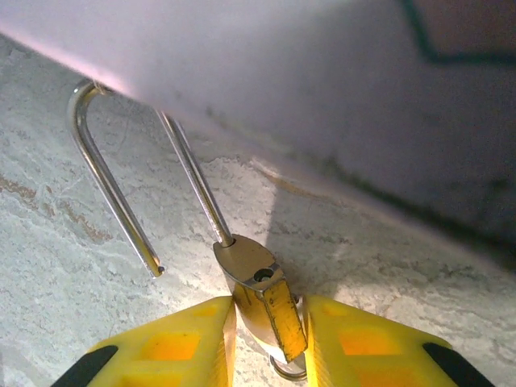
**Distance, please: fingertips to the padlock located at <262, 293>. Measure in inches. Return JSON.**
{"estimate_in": 0.6}

